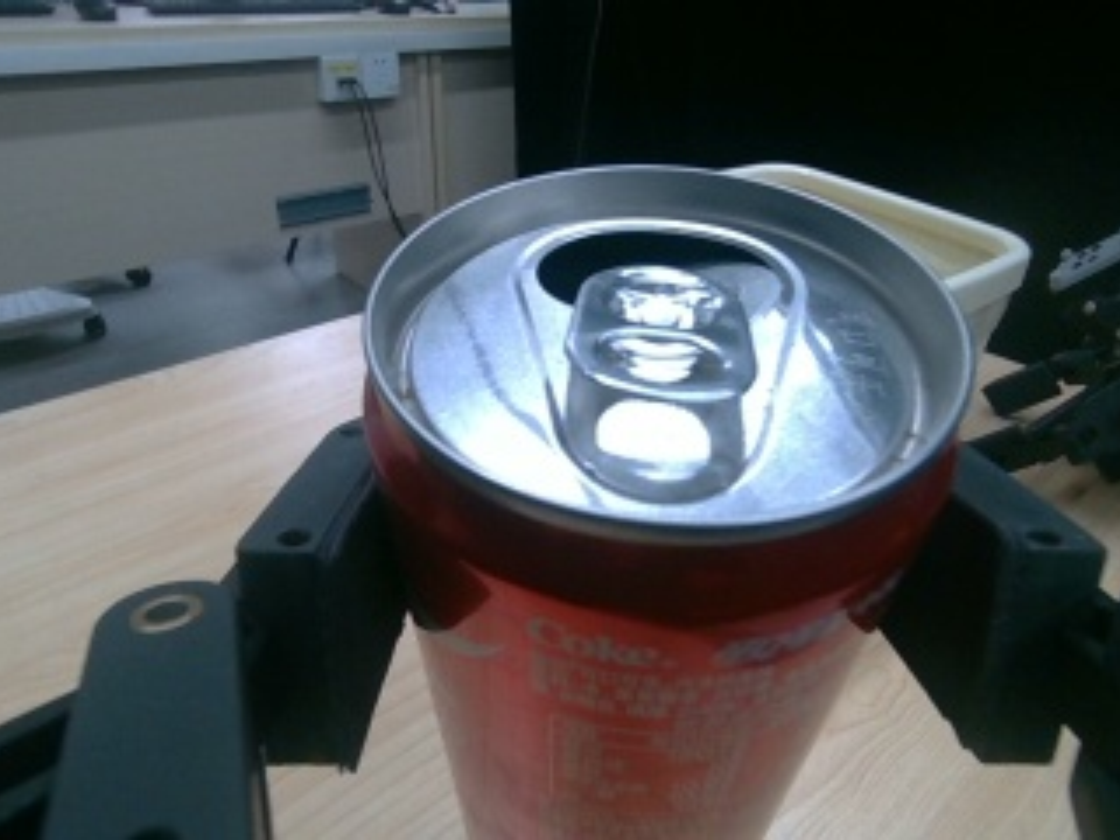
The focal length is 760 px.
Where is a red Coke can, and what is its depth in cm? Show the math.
Location: (670, 351)
Edges: (390, 502), (943, 502)
Span in the image = 943 − 390 = 553 px
Physical span ≈ 5.1 cm
Distance = focal length × physical span ÷ span in the image = 760 × 5.1 ÷ 553 = 7.0 cm
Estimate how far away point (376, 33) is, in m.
1.52
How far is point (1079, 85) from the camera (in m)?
0.89
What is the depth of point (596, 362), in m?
0.07
